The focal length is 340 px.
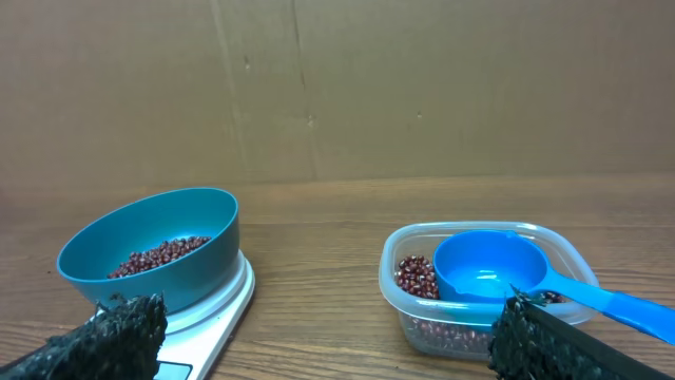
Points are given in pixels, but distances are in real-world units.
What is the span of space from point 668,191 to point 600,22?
0.258 m

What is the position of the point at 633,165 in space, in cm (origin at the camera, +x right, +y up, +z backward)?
(48.0, 3.8, -54.5)

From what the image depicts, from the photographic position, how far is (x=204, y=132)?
66.8 cm

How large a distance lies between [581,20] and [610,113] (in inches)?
5.85

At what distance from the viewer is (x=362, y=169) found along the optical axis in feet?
2.092

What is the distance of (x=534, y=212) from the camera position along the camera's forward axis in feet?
1.552

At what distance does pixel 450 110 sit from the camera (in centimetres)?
56.4

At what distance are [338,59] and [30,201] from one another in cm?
74.0

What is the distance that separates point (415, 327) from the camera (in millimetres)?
268

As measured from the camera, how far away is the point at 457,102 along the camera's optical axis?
21.94 inches

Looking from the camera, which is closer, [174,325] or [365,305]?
[174,325]

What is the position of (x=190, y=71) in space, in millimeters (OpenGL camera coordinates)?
(-264, 214, -622)

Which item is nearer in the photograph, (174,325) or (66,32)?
(174,325)

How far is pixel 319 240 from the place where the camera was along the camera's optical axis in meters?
0.473

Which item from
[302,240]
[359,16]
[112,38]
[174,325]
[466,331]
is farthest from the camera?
[112,38]

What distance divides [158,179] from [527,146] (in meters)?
0.724

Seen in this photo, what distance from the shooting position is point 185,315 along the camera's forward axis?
313 millimetres
